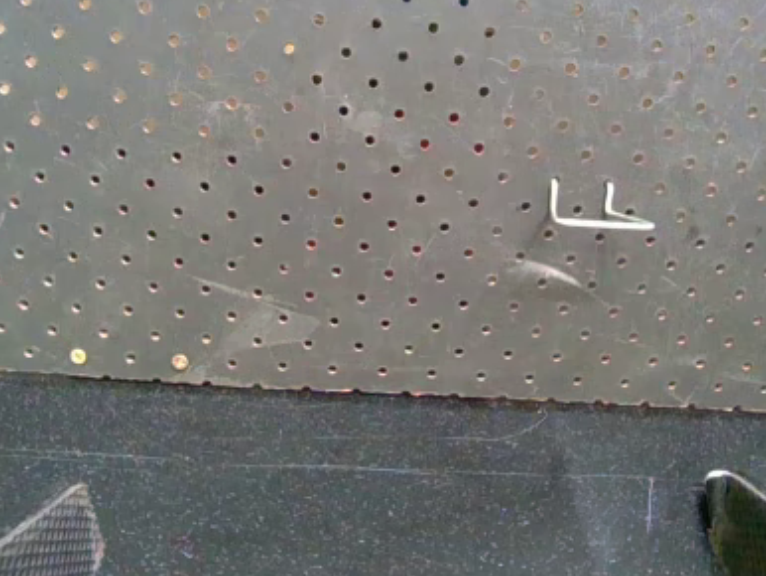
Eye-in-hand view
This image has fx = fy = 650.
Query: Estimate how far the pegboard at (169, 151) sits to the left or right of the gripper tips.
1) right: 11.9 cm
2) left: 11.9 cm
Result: 2)
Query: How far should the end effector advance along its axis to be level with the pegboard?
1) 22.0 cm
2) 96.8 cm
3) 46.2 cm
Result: 1)
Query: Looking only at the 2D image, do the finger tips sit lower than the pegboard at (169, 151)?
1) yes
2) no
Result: 1)
